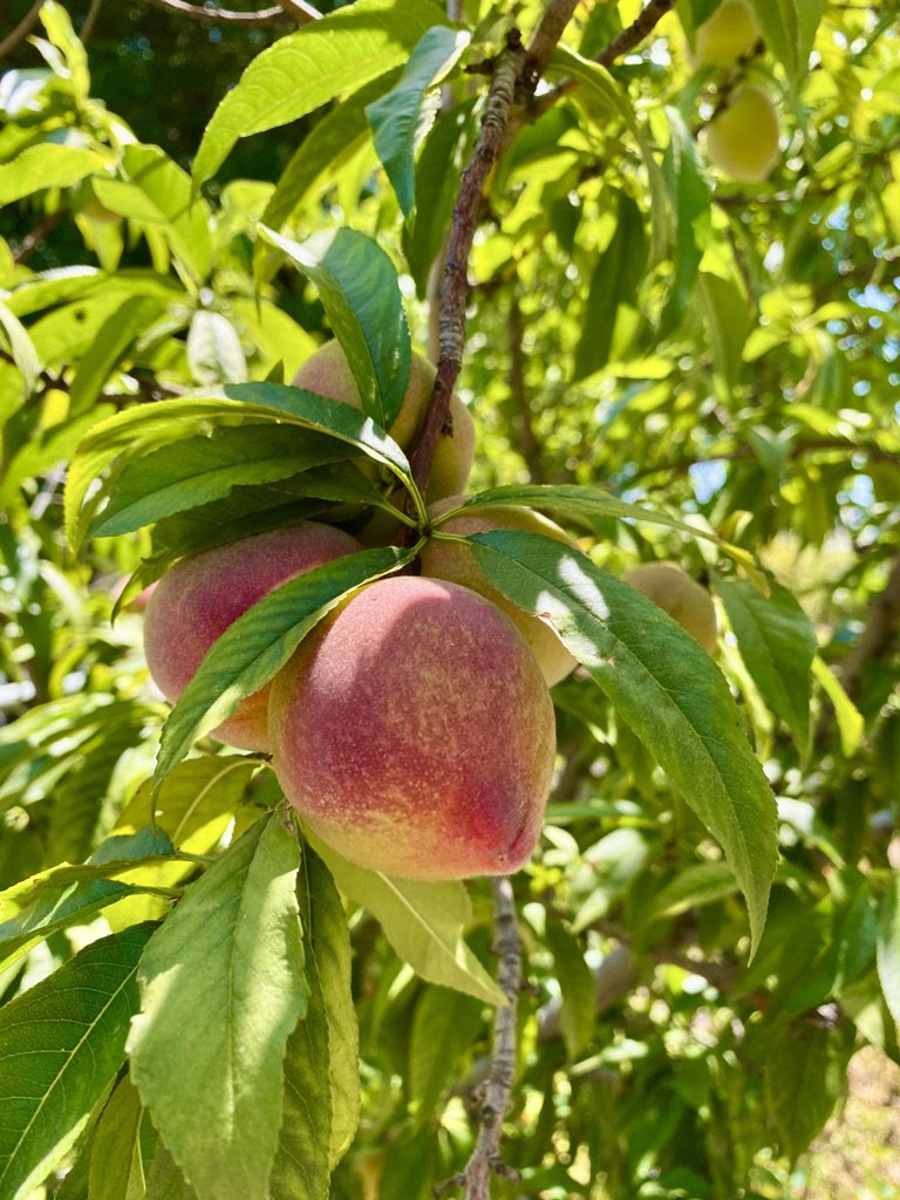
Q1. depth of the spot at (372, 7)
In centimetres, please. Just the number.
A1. 44.1

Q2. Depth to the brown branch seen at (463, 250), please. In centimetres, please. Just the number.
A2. 39.9

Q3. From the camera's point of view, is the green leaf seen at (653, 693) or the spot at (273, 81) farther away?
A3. spot at (273, 81)

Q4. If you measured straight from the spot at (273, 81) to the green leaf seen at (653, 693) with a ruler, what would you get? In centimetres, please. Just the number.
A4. 24.1

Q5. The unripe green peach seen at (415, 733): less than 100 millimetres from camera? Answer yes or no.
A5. No

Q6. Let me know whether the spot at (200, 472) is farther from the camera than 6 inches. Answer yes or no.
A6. Yes

